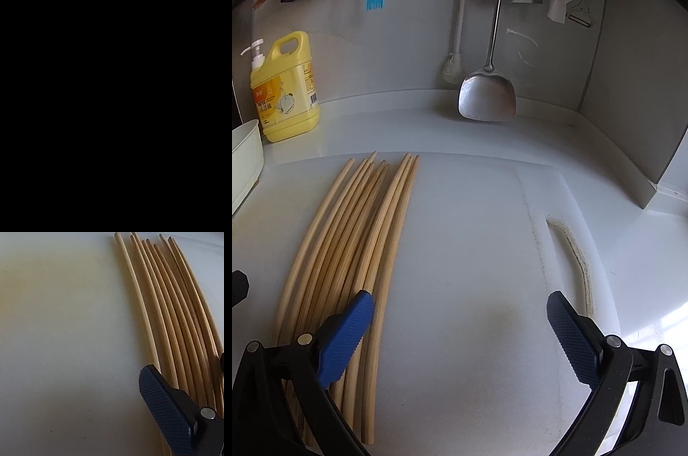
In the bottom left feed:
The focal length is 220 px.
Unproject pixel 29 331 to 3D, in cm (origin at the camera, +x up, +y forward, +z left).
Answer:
(0.8, 15.1, 5.9)

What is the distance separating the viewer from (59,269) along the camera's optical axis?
0.185 meters

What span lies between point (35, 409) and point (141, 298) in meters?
0.123

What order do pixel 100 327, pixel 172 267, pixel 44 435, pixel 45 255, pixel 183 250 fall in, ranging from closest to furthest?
pixel 44 435 → pixel 100 327 → pixel 45 255 → pixel 172 267 → pixel 183 250

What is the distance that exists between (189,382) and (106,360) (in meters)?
0.067

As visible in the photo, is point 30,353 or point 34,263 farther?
point 34,263

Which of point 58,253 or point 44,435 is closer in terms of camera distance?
point 44,435

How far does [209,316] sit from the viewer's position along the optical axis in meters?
0.195

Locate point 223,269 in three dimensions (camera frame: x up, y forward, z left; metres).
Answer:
(0.087, 0.258, -0.156)

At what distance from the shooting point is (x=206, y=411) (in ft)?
0.270

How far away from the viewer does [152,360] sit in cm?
16.5

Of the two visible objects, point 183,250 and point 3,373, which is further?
point 183,250

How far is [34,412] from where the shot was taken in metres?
0.128

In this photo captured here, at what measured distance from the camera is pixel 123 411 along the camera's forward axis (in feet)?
0.471

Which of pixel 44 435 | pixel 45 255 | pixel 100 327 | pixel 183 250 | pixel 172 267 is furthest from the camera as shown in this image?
pixel 183 250

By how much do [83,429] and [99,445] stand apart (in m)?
0.015

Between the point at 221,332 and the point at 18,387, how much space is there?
18.6cm

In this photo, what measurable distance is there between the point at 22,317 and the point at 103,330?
62 millimetres

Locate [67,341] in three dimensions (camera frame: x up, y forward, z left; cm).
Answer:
(0.2, 15.5, 3.2)

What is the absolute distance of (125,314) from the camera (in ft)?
0.588

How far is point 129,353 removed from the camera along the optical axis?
0.538 feet

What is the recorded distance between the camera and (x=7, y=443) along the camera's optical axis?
0.115 meters

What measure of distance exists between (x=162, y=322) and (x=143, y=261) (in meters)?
0.071
